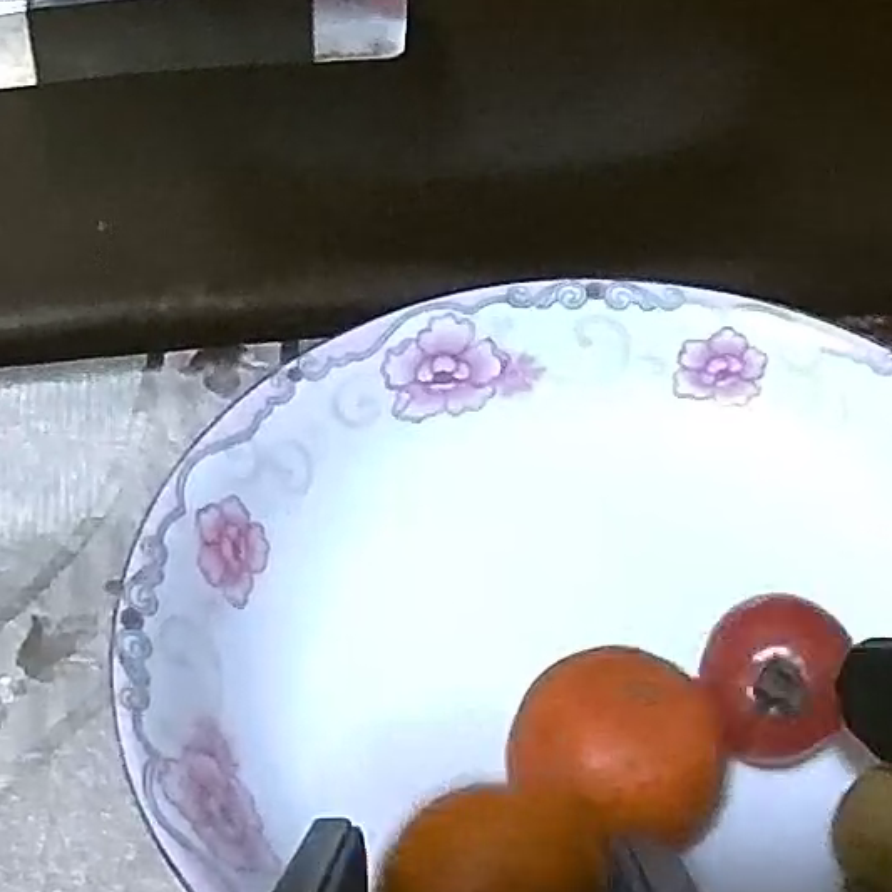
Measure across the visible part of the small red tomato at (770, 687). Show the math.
Physical size: about 3.0 cm
Opposite edges: (761, 764), (782, 595)
Apparent size = sqrt((782 - 761)^2 + (764 - 595)^2) = 170 px
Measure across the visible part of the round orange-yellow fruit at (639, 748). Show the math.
Physical size: about 3.5 cm
Opposite edges: (528, 688), (721, 793)
Apparent size = sqrt((721 - 528)^2 + (793 - 688)^2) = 220 px
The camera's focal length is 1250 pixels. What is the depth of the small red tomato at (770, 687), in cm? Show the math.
Depth = focal length * physical size / apparent size = 1250 * 3.0 / 170 = 22.1 cm
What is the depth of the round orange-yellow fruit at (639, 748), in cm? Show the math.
Depth = focal length * physical size / apparent size = 1250 * 3.5 / 220 = 19.9 cm
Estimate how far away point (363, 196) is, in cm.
26.7
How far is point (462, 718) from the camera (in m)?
0.220
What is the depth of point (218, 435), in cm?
23.0
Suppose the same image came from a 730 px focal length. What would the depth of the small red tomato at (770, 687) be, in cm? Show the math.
Depth = focal length * physical size / apparent size = 730 * 3.0 / 170 = 12.9 cm
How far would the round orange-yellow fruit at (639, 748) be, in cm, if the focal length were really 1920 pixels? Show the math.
Depth = focal length * physical size / apparent size = 1920 * 3.5 / 220 = 30.5 cm
